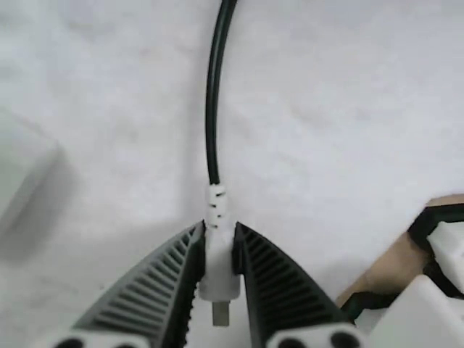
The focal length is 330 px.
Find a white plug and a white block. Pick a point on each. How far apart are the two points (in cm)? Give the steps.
White plug: at (220, 286), depth ~ 12.0 cm
White block: at (27, 152), depth ~ 12.5 cm
Offset across the image ~ 8.8 cm
Depth offset = 12.5 - 12.0 = 0.5 cm
Total distance = sqrt(offset across the image**2 + depth offset**2) = sqrt(8.8**2 + 0.5**2) = 8.8 cm
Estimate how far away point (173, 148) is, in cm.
13.1
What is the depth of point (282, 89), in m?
0.125
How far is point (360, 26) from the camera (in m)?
0.119
